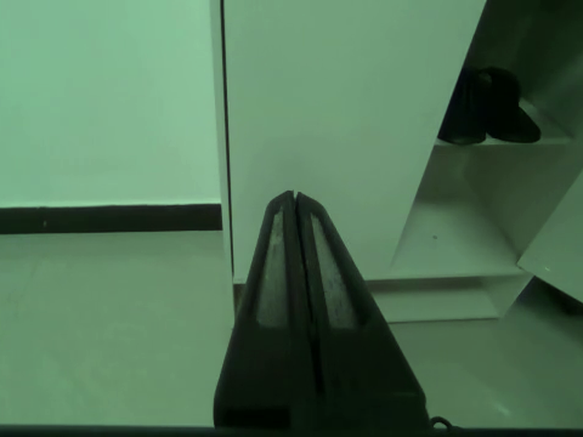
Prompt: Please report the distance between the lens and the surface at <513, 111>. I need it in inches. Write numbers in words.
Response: twenty-four inches

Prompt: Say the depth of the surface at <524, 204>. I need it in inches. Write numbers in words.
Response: twenty-eight inches

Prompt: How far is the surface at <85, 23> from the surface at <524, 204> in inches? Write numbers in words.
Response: thirty-one inches

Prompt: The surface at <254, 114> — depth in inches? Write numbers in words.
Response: seventeen inches

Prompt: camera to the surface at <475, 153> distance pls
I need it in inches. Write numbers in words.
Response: thirty-three inches

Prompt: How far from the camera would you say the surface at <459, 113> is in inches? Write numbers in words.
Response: twenty-four inches

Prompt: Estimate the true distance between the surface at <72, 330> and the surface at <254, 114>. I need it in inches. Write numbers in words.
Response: twenty-two inches

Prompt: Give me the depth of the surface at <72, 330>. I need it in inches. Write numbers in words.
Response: twenty-eight inches

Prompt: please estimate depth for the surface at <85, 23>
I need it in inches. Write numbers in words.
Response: twenty-four inches

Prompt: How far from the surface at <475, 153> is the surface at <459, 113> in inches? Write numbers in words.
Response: ten inches

